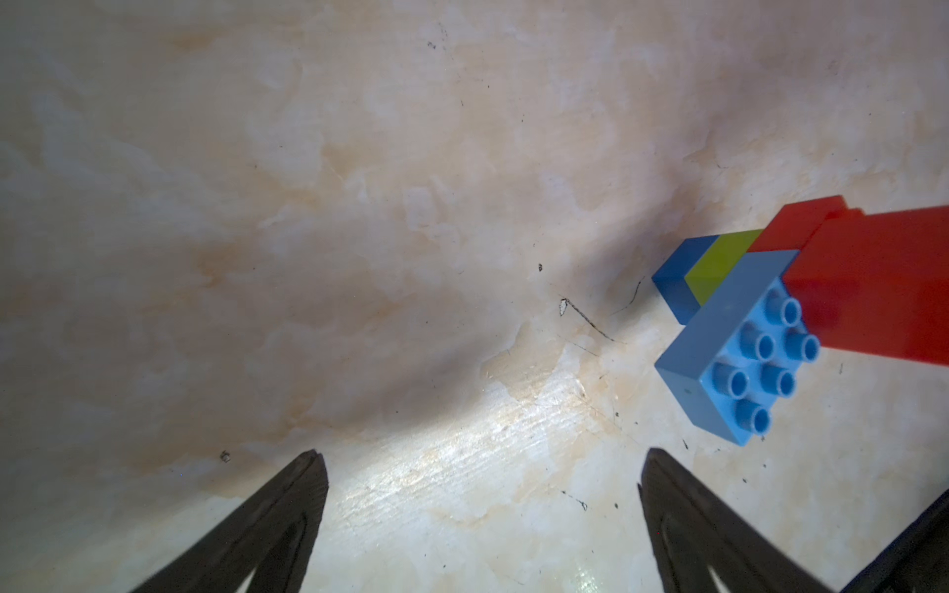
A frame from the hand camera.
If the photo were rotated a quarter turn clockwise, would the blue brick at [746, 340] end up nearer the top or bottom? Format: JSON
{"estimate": "bottom"}
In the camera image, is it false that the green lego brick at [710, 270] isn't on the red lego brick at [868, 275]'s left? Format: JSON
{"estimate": "yes"}
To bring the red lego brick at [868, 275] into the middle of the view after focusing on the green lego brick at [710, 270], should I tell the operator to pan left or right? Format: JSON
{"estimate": "right"}
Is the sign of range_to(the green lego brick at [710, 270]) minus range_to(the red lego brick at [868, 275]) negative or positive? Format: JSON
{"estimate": "positive"}
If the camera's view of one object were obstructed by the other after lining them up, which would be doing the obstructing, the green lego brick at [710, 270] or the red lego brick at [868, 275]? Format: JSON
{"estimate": "the red lego brick"}
